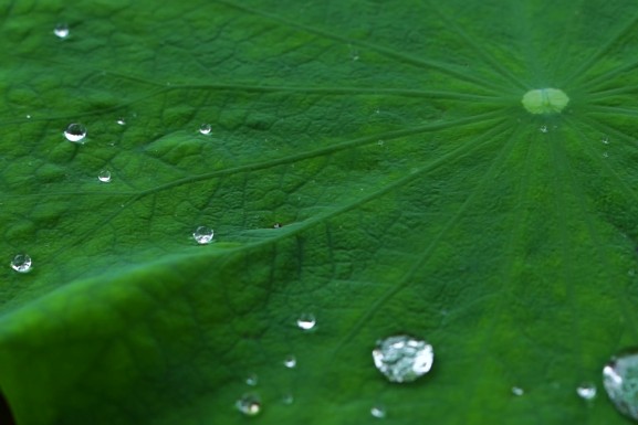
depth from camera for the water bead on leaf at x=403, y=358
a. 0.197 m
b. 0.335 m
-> b
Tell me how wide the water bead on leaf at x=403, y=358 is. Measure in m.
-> 0.014 m.
